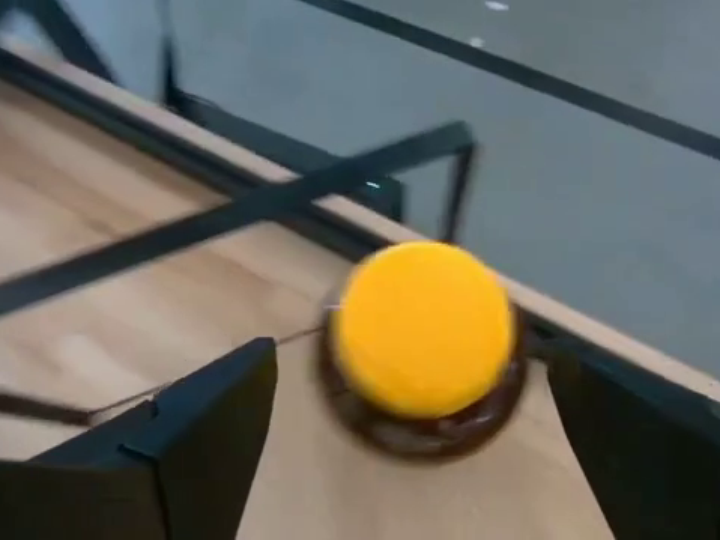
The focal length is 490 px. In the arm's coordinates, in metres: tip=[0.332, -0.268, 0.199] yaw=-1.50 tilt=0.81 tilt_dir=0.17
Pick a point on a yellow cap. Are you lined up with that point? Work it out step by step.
Yellow cap: at (420, 330)
Spot straight below the gripper: (420, 385)
Error right in the picture ≈ 0.000 m
Error up in the picture ≈ 0.015 m
Picture right, in the arm's axes = (cos(yaw), sin(yaw)) = (cos(-1.50), sin(-1.50)) = (0.071, -0.997)
Picture up, in the arm's axes = (-sin(yaw), cos(yaw)) = (0.997, 0.071)
Move = error right × picture right + error up × picture up = 0.000 × (0.071, -0.997) + 0.015 × (0.997, 0.071) = (0.015, 0.001) m
Target = tip + move = (0.332, -0.268) + (0.015, 0.001) = (0.347, -0.267) m
Distance to move = √(0.015² + 0.001²) = 0.015 m
Lined up (within 0.02 m)? 0.015 < 0.02, so yes
